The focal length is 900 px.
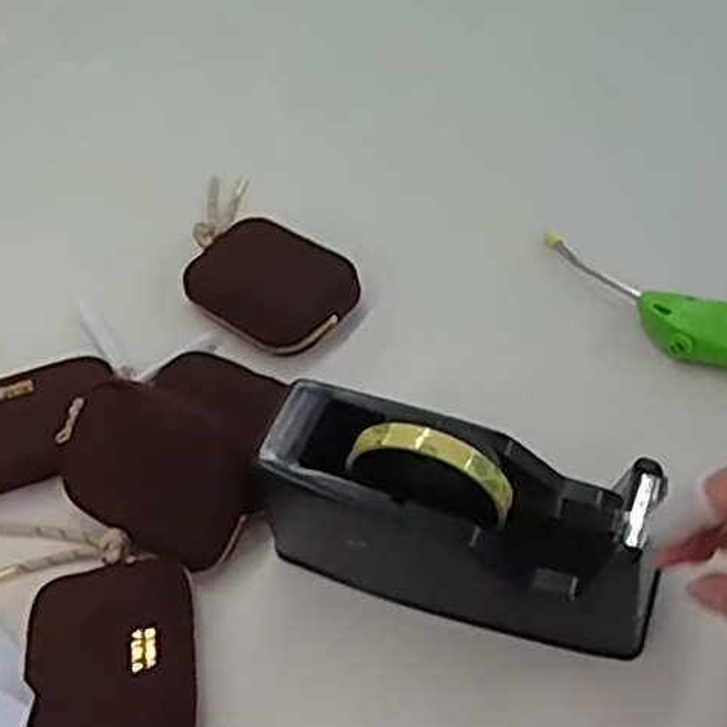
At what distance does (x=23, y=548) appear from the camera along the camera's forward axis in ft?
1.756

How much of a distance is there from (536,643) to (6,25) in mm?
749

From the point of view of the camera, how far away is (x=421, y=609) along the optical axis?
1.545ft

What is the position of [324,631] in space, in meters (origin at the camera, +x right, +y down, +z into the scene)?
(-0.020, 0.141, 0.472)

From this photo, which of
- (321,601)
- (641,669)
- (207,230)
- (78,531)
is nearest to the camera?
(641,669)

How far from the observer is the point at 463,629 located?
18.21 inches

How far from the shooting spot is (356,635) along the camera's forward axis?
469mm

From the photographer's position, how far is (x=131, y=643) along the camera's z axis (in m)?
0.459

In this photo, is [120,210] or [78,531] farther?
[120,210]

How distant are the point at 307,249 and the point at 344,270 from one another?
0.033 meters

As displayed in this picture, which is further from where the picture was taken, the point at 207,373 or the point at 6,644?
the point at 207,373

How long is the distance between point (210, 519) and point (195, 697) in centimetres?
9.3

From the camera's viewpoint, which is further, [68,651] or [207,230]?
[207,230]

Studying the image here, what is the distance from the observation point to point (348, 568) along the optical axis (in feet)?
1.583

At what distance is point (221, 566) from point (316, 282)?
19.7 centimetres

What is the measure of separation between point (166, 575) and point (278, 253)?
235 millimetres

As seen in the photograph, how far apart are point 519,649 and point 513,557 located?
0.061 m

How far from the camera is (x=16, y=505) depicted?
0.555m

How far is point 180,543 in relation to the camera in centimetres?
50.5

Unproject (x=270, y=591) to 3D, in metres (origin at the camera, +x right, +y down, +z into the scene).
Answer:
(-0.050, 0.124, 0.492)

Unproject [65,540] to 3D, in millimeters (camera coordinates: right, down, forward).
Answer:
(-168, 102, 532)

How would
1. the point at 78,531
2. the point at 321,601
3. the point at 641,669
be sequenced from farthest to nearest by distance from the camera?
the point at 78,531 → the point at 321,601 → the point at 641,669

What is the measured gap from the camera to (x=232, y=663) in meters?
0.467
